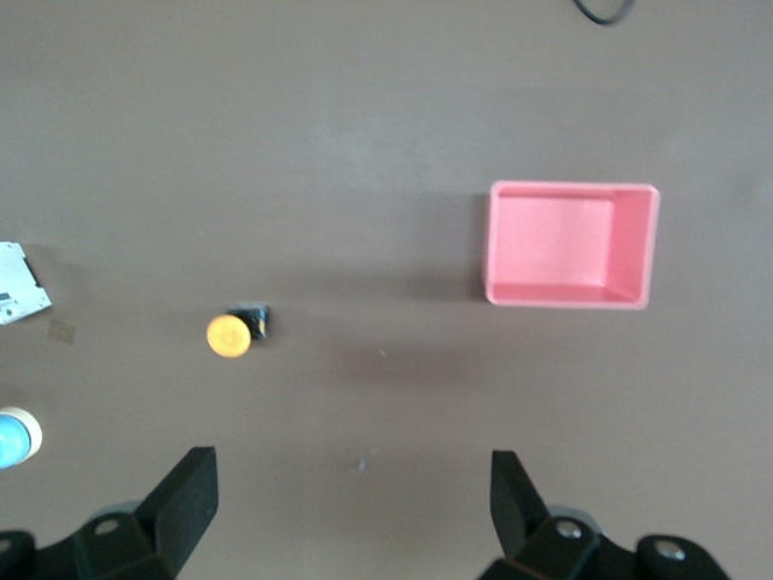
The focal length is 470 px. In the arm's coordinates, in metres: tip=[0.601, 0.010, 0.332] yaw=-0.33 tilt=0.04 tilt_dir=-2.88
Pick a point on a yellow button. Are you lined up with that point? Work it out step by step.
Yellow button: at (230, 337)
Where the gripper would land: (385, 304)
Gap right in the image: about -0.140 m
Gap up in the image: about -0.016 m
Image right, in the arm's axes = (cos(yaw), sin(yaw)) = (cos(-0.33), sin(-0.33)) = (0.946, -0.324)
Image up, in the arm's axes = (-sin(yaw), cos(yaw)) = (0.324, 0.946)
Move = gap right * image right + gap up * image up = -0.140 * (0.946, -0.324) + (-0.016) * (0.324, 0.946) = (-0.138, 0.030) m
New position = tip + move = (0.601, 0.010) + (-0.138, 0.030) = (0.463, 0.040) m
Distance to move = sqrt((-0.138)^2 + 0.030^2) = 0.141 m
Lined up (within 0.02 m)? 0.141 >= 0.02, so no
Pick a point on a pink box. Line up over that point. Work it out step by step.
Pink box: at (570, 244)
Where the gripper would land: (385, 304)
Gap right in the image: about 0.193 m
Gap up in the image: about 0.061 m
Image right, in the arm's axes = (cos(yaw), sin(yaw)) = (cos(-0.33), sin(-0.33)) = (0.946, -0.324)
Image up, in the arm's axes = (-sin(yaw), cos(yaw)) = (0.324, 0.946)
Move = gap right * image right + gap up * image up = 0.193 * (0.946, -0.324) + 0.061 * (0.324, 0.946) = (0.202, -0.005) m
New position = tip + move = (0.601, 0.010) + (0.202, -0.005) = (0.803, 0.005) m
Distance to move = sqrt(0.202^2 + (-0.005)^2) = 0.202 m
Already lined up (within 0.02 m)? 0.202 >= 0.02, so no
